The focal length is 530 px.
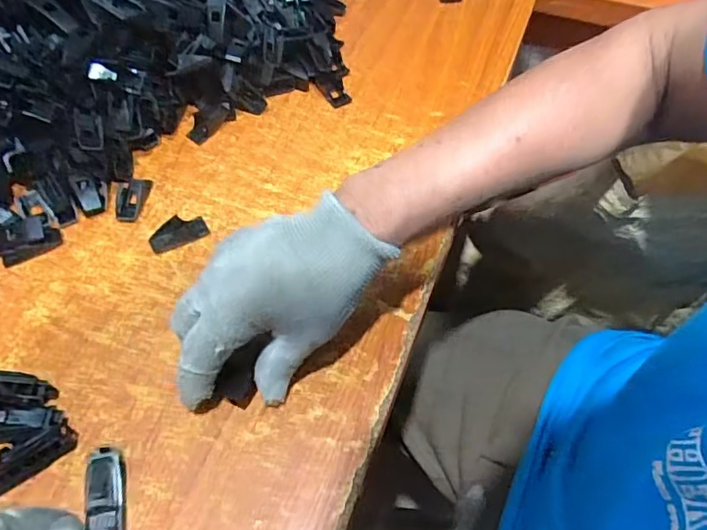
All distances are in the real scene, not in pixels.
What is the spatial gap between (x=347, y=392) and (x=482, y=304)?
34.3cm

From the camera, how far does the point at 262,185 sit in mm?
436

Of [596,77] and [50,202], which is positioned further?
[50,202]

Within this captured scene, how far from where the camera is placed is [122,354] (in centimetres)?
35.6

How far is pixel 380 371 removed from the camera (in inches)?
13.48

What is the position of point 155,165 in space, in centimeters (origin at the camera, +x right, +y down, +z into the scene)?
(-16.3, -8.3, 44.8)

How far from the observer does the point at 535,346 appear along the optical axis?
0.475 meters

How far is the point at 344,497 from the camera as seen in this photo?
30.1cm

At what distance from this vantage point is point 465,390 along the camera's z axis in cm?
47.7

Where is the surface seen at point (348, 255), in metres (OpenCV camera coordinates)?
(-0.003, -0.005, 0.289)

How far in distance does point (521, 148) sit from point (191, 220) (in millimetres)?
251

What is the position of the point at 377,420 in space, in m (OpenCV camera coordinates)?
(0.015, 0.095, 0.325)

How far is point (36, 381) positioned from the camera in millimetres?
342

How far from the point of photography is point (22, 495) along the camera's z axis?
1.017ft

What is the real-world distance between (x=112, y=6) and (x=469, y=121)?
1.011 feet

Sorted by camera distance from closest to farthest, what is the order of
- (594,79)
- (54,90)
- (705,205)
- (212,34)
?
(594,79) → (705,205) → (54,90) → (212,34)

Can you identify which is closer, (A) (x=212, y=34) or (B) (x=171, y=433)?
(B) (x=171, y=433)

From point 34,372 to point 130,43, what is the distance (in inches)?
10.50

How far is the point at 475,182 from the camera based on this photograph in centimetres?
30.7

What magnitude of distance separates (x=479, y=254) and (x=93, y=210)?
383 mm

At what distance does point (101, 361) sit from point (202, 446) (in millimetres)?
92

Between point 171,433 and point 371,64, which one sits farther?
point 371,64

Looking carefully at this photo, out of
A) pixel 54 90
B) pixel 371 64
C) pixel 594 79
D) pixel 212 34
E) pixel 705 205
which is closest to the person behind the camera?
pixel 594 79
